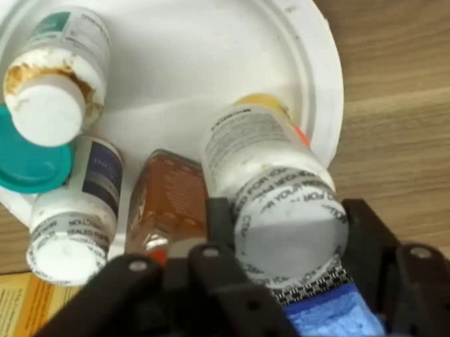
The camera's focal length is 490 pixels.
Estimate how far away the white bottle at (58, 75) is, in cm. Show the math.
Physical span: about 3.9 cm
Opposite edges: (21, 50), (103, 105)
Span in pixels = sqrt((103 - 21)^2 + (105 - 50)^2) = 99 px
Depth = focal length * physical span / span in pixels = 490 * 3.9 / 99 = 19.3 cm
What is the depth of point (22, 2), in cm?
24.0
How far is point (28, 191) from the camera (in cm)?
25.2
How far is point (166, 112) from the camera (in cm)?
29.7
